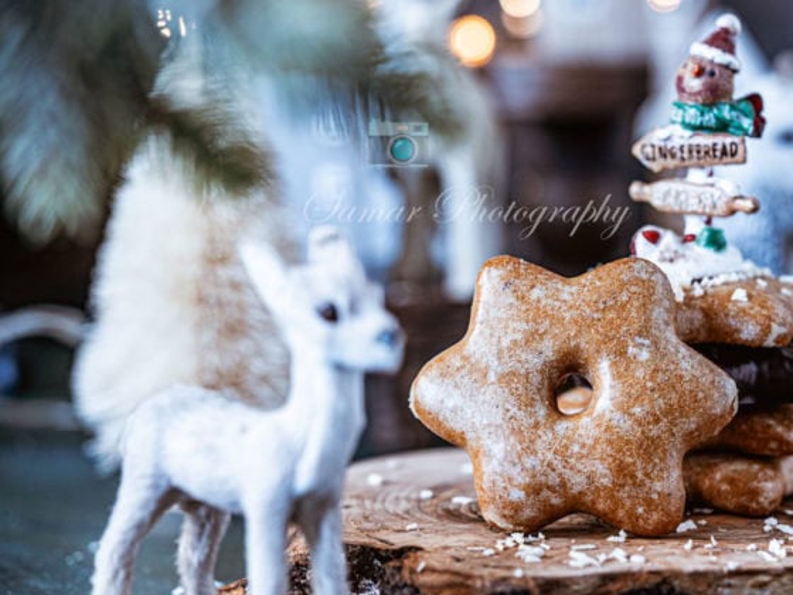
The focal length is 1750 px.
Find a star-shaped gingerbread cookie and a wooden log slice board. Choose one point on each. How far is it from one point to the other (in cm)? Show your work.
Star-shaped gingerbread cookie: pixel (615, 415), depth ≈ 41.4 cm
Wooden log slice board: pixel (586, 574), depth ≈ 39.3 cm
Gap across the image ≈ 3.6 cm
Depth gap = 41.4 - 39.3 = 2.1 cm
Straight-line distance = √(gap across the image² + depth gap²) = √(3.6² + 2.1²) = 4.2 cm
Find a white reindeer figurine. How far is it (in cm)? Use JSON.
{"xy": [255, 471], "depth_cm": 36.5}
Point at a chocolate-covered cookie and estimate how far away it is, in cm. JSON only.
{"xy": [780, 369], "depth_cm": 44.5}
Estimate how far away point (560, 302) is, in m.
0.422
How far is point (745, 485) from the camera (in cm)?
44.0
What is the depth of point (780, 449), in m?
0.447
